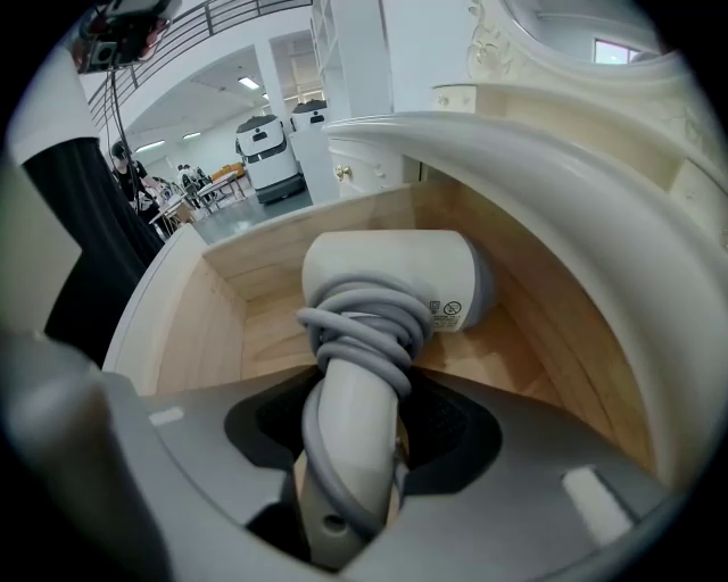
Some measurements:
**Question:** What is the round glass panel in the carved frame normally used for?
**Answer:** Looking at your reflection

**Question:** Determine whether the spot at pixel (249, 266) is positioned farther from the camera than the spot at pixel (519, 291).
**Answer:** yes

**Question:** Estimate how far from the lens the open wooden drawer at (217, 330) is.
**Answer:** 12.0 cm

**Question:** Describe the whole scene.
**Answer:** A gripper is holding a pale hair dryer, with its grey cord wound around it, at an open wooden drawer of a cream dressing table. A mirror with a carved frame is at the upper right, and someone in black trousers is at the left. Behind them is a bright, white-walled room with tables, people and large white and dark machines.

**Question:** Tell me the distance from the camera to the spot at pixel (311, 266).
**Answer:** 9.9 cm

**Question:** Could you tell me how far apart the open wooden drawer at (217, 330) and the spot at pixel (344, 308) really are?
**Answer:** 12.6 cm

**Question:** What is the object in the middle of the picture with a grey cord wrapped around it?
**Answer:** A white hair dryer

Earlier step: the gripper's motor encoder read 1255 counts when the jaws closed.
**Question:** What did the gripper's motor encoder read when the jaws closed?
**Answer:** The encoder read 1255 counts when the jaws closed.

